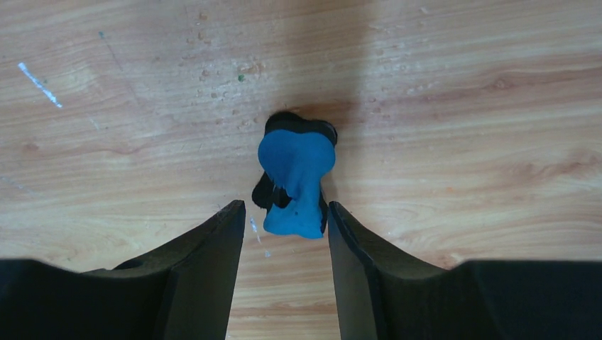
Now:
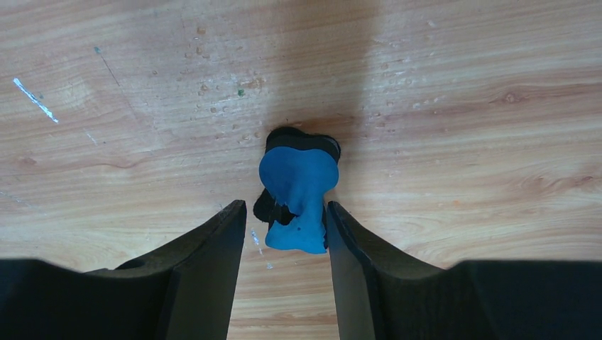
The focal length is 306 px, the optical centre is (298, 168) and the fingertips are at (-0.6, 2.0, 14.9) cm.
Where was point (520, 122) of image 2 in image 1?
[510, 108]
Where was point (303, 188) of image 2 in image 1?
[300, 171]
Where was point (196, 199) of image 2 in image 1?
[196, 185]
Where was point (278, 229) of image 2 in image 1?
[276, 212]
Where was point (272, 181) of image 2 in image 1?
[271, 165]
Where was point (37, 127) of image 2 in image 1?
[41, 112]
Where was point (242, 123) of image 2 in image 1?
[242, 108]
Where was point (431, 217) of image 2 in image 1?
[425, 203]
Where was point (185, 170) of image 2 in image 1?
[186, 156]
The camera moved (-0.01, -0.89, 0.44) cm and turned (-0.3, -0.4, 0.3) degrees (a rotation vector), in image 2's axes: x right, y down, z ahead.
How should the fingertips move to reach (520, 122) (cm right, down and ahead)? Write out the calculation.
Same point in image 1: (510, 108)
Lens distortion: small
Without the rotation = (510, 108) rotated by (0.3, 0.4, -0.3) degrees = (513, 105)
Shift in y = 105 - 122 = -17 px
Pixels from centre = 105 - 168 = -63 px
Depth = (focal length × move down - pixels from centre × move ahead) / shift = (306 × (-0.89) - (-63) × 0.44) / (-17) = (-272.34 - (-27.72)) / (-17) = -244.62 / (-17) = 14.4 cm
Right of the camera ≈ 10.6 cm
Down from the camera ≈ -2.2 cm
From the fingertips = (right, down, depth) - fingertips = (10.6, -2.2, 14.4) - (-0.6, 2.0, 14.9) = (11.2, -4.2, -0.5) cm
Between the fingers? no
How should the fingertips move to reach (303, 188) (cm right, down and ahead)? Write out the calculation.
Same point in image 1: (300, 171)
Lens distortion: small
Without the rotation = (300, 171) rotated by (0.3, 0.4, -0.3) degrees = (302, 169)
Shift in y = 169 - 188 = -19 px
Pixels from centre = 169 - 168 = 1 px
Depth = (focal length × move down - pixels from centre × move ahead) / shift = (306 × (-0.89) - 1 × 0.44) / (-19) = (-272.34 - 0.44) / (-19) = -272.78 / (-19) = 14.4 cm
Right of the camera = (x - centre x) × depth / focal length = (303 - 298) × 14.4 / 306 = 0.2 cm
Down from the camera = (y - centre y) × depth / focal length = (188 - 168) × 14.4 / 306 = 0.9 cm
From the fingertips = (right, down, depth) - fingertips = (0.2, 0.9, 14.4) - (-0.6, 2.0, 14.9) = (0.8, -1.1, -0.5) cm
Between the fingers? maybe
